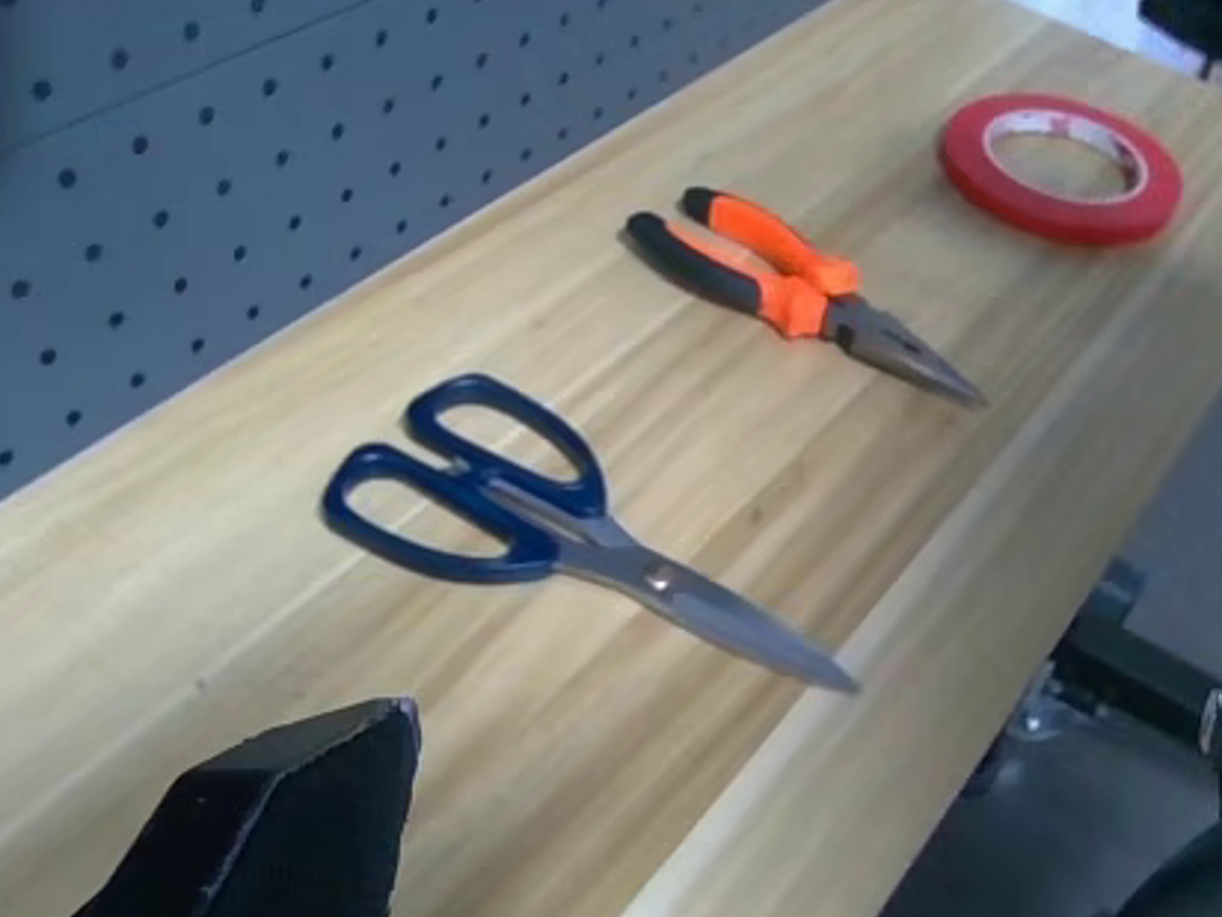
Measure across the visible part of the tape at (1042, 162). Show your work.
Actual size ≈ 11.1 cm
Opposite edges: (943, 129), (1177, 207)
Apparent size = √((1177 − 943)² + (207 − 129)²) = 247 px
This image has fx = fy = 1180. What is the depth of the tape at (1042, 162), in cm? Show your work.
Depth = focal length × actual size ÷ apparent size = 1180 × 11.1 ÷ 247 = 53.0 cm
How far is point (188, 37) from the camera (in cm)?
32.8
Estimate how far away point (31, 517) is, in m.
0.359
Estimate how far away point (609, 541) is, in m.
0.370
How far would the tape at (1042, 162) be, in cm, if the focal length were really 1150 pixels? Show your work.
Depth = focal length × actual size ÷ apparent size = 1150 × 11.1 ÷ 247 = 51.7 cm
